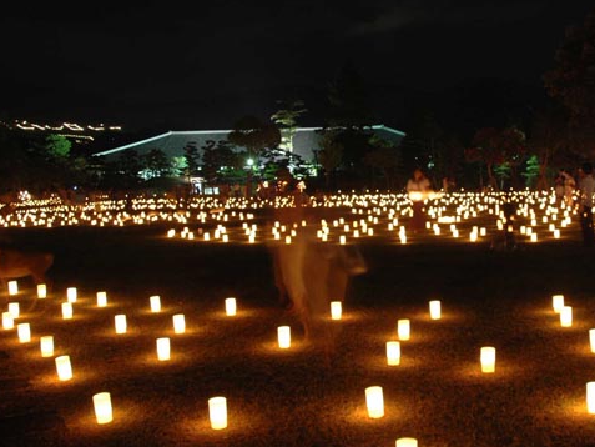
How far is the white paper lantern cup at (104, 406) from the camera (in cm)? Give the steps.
Edges: (101, 392), (105, 424)
Actual size ≈ 23.0 cm
Size in pixels = √((105 - 101)² + (424 - 392)²) = 32 px
Focal length ≈ 760 px
Distance from the camera = focal length · actual size / size in pixels = 760 · 23.0 / 32 = 546.2 cm
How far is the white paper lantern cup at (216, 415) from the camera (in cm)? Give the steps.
Edges: (217, 396), (219, 430)
Actual size ≈ 23.3 cm
Size in pixels = √((219 - 217)² + (430 - 396)²) = 34 px
Distance from the camera = focal length · actual size / size in pixels = 760 · 23.3 / 34 = 520.8 cm
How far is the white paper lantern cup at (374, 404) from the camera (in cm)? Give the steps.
Edges: (373, 385), (376, 419)
Actual size ≈ 23.3 cm
Size in pixels = √((376 - 373)² + (419 - 385)²) = 34 px
Distance from the camera = focal length · actual size / size in pixels = 760 · 23.3 / 34 = 520.8 cm
